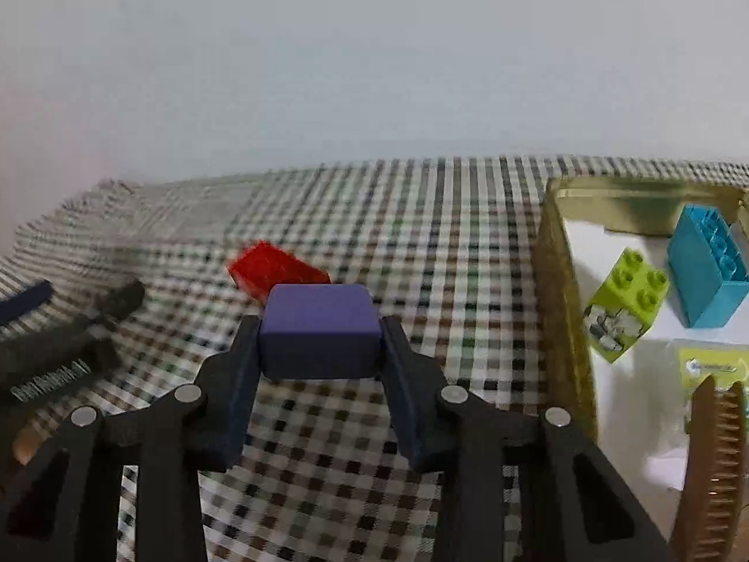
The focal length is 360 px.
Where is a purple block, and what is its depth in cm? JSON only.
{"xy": [317, 326], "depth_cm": 11.6}
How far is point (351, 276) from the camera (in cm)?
29.4
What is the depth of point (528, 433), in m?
0.064
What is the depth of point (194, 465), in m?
0.063
